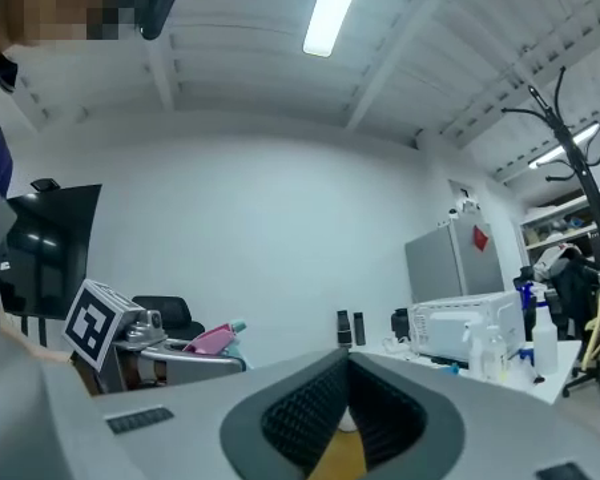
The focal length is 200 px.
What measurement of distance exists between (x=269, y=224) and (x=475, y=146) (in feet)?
9.527

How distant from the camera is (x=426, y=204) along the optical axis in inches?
68.71

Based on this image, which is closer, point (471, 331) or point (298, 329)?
point (471, 331)

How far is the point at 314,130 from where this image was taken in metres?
1.737

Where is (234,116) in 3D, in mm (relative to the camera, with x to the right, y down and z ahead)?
(-600, -1070, 1631)

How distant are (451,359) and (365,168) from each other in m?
1.623

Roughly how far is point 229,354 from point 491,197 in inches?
139.32

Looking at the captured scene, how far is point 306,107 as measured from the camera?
5.895 feet

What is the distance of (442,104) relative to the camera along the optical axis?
153.7 cm

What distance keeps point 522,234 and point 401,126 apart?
8.477 feet

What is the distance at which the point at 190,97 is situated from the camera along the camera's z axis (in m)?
1.605

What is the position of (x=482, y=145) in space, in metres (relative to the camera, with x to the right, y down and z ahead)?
(2.432, -1.391, 1.929)

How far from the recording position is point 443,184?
5.372 feet

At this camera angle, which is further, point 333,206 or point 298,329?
point 333,206

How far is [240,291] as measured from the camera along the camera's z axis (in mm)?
1237

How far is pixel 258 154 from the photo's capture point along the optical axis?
1.547 m

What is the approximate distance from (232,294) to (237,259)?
219mm

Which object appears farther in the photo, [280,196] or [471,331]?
[280,196]

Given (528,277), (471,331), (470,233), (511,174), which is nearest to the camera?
(471,331)

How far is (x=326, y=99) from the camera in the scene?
66.88 inches

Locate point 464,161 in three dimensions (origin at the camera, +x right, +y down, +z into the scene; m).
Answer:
(1.942, -1.010, 1.839)

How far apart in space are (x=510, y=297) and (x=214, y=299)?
4.922ft

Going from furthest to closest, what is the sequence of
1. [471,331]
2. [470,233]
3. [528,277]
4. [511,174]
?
[511,174] → [528,277] → [470,233] → [471,331]
